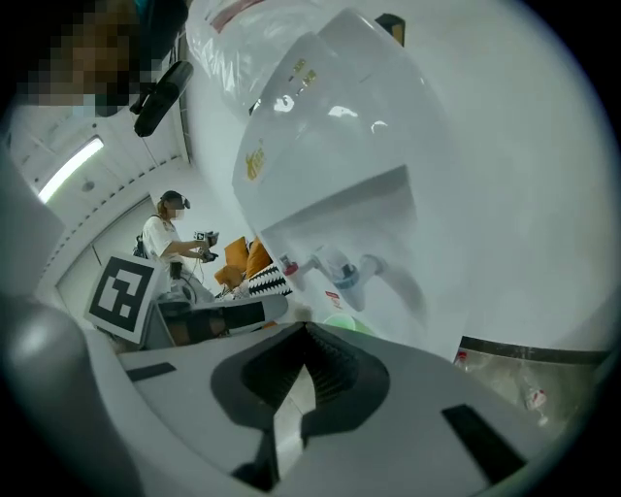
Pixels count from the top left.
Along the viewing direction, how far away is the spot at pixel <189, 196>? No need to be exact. 214 cm.
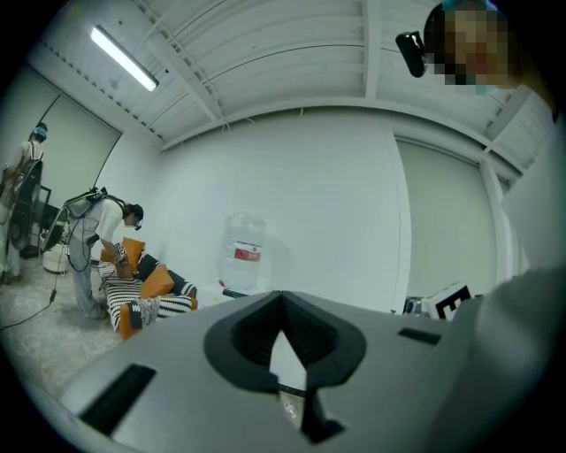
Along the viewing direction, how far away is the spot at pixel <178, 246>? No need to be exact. 127 cm.
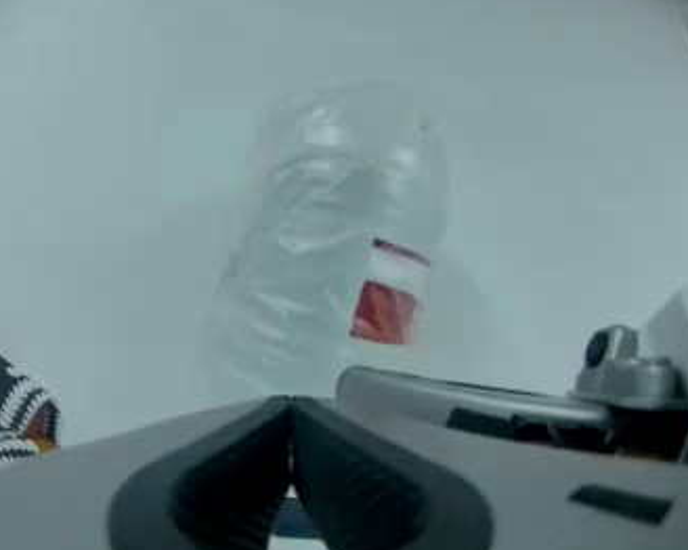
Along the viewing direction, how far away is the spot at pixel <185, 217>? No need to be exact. 59 cm.
